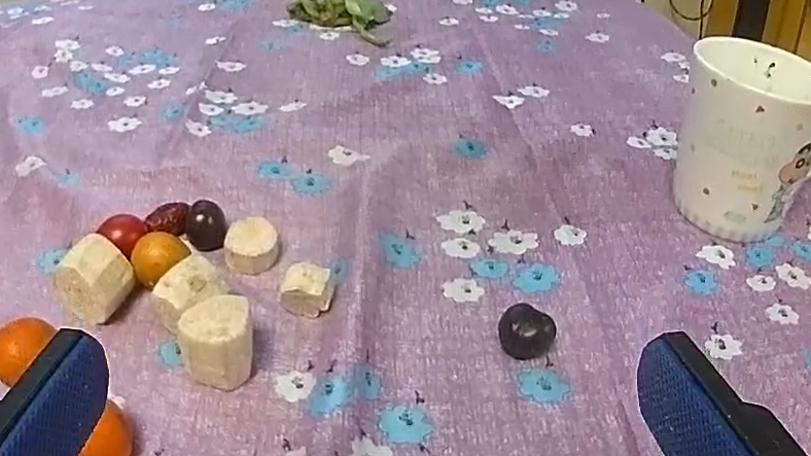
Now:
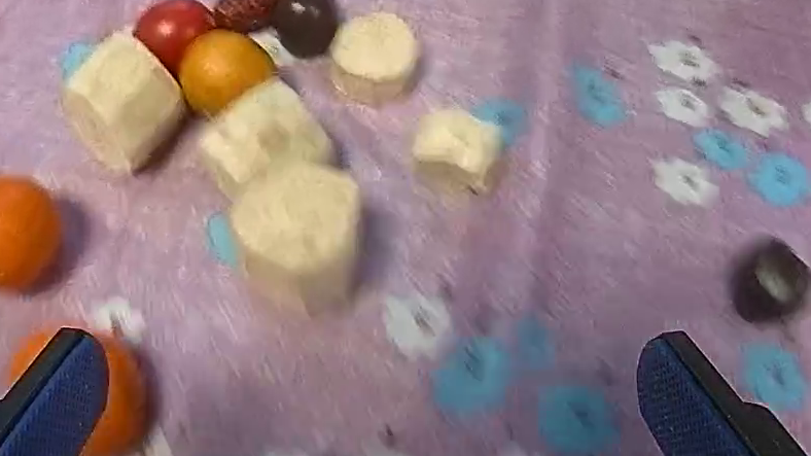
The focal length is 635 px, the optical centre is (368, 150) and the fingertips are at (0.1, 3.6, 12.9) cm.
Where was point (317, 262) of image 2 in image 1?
[231, 340]
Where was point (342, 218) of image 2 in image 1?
[241, 317]
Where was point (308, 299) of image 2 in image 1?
[227, 370]
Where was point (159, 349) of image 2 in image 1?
[137, 415]
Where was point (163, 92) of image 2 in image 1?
[122, 268]
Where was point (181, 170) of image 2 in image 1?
[136, 321]
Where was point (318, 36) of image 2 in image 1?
[214, 236]
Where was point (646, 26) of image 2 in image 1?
[434, 205]
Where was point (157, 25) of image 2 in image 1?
[111, 231]
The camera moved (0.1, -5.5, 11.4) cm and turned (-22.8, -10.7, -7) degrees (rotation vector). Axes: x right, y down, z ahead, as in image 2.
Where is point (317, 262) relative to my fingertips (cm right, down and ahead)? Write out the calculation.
Same point in image 1: (231, 340)
Lens distortion: small
With the camera's turn undone = (231, 340) rotated by (22.8, 10.7, 7) degrees = (350, 70)
Shift in y = 70 - 262 = -192 px
Pixels from centre = 70 - 150 = -80 px
Depth = (focal length * move down - pixels from centre * move ahead) / shift = (635 * (-5.5) - (-80) * 11.4) / (-192) = (-3492.5 - (-912)) / (-192) = -2580.5 / (-192) = 13.4 cm
Right of the camera = (x - centre x) * depth / focal length = (317 - 368) * 13.4 / 635 = -1.1 cm
Down from the camera = (y - centre y) * depth / focal length = (262 - 150) * 13.4 / 635 = 2.4 cm
From the fingertips = (right, down, depth) - fingertips = (-1.1, 2.4, 13.4) - (0.1, 3.6, 12.9) = (-1.2, -1.2, 0.5) cm
If I closed now, would that point be between the fingertips? maybe
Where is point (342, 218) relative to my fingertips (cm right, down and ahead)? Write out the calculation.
Same point in image 1: (241, 317)
Lens distortion: small
With the camera's turn undone = (241, 317) rotated by (22.8, 10.7, 7) degrees = (360, 50)
Shift in y = 50 - 218 = -168 px
Pixels from centre = 50 - 150 = -100 px
Depth = (focal length * move down - pixels from centre * move ahead) / shift = (635 * (-5.5) - (-100) * 11.4) / (-168) = (-3492.5 - (-1140)) / (-168) = -2352.5 / (-168) = 14.0 cm
Right of the camera = (x - centre x) * depth / focal length = (342 - 368) * 14.0 / 635 = -0.6 cm
Down from the camera = (y - centre y) * depth / focal length = (218 - 150) * 14.0 / 635 = 1.5 cm
From the fingertips = (right, down, depth) - fingertips = (-0.6, 1.5, 14.0) - (0.1, 3.6, 12.9) = (-0.7, -2.1, 1.1) cm
If I closed now, would that point be between the fingertips? no
